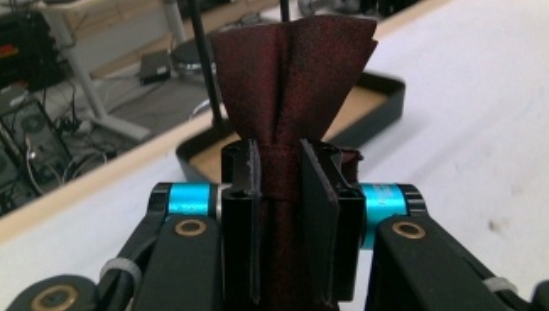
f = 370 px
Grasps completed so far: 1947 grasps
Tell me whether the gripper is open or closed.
The gripper is closed on the fabric between its jaws.
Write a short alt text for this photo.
Robot gripper holding a dark red bow tie
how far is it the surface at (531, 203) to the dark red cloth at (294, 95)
0.21 m
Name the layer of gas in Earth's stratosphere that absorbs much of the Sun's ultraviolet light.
It is the ozone layer.
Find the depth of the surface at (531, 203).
0.25 m
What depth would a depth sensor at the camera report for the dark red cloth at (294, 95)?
0.12 m
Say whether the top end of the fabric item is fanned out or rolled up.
The top end of the fabric is fanned out.
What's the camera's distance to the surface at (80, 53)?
1.60 m
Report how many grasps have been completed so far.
So far, 1947 grasps have been completed.
